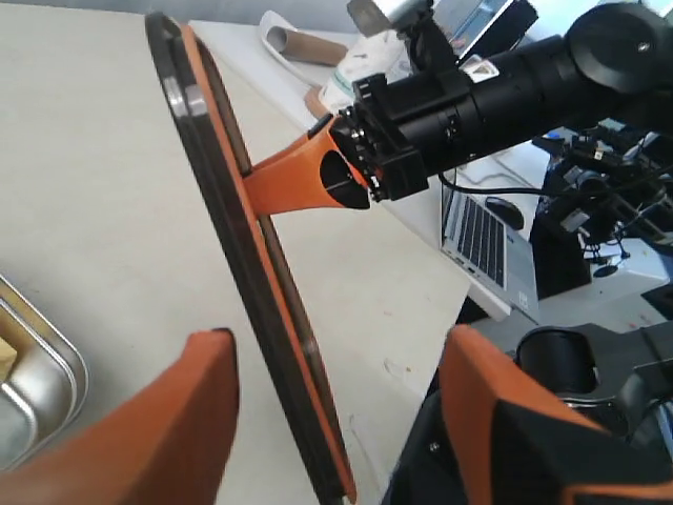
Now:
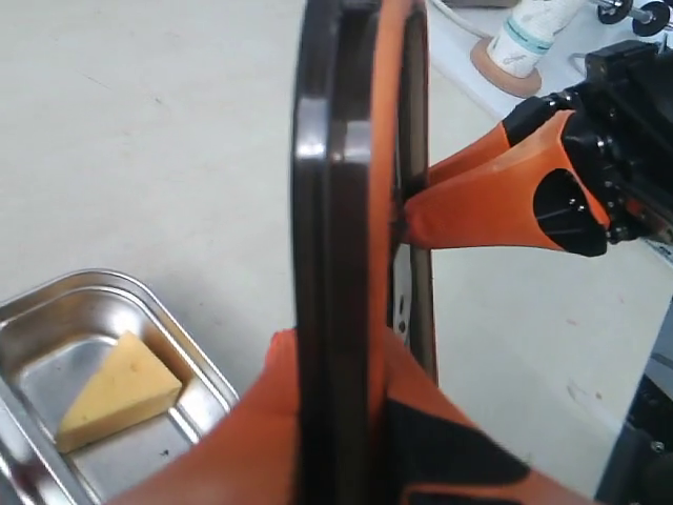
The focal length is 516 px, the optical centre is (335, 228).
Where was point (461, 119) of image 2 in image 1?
hidden
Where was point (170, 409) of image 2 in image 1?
[3, 384]
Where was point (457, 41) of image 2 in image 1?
[295, 89]
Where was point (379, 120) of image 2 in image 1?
moved
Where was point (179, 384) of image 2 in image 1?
[14, 353]
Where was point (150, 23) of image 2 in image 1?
out of view
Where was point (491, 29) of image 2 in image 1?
[321, 80]
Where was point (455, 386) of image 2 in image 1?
hidden
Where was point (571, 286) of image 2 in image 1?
[387, 286]
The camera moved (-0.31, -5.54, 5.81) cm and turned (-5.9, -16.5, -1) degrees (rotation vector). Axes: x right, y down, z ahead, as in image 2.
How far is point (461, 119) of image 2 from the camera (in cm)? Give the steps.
Same point in image 1: hidden, so can't triangulate
Depth by eye ≈ 73.4 cm
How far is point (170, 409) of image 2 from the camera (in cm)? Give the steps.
Same point in image 1: (3, 384)
Lens distortion: small
Without the rotation = (3, 384) rotated by (5.9, 16.5, 1) degrees = (188, 308)
Shift in y = 308 − 409 = -101 px
Pixels from centre = 308 − 228 = 80 px
Depth = (focal length × move down − pixels from centre × move ahead) ÷ shift = (516 × (-5.54) − 80 × 5.81) ÷ (-101) = (-2858.64 − 464.8) ÷ (-101) = -3323.44 ÷ (-101) = 32.9 cm
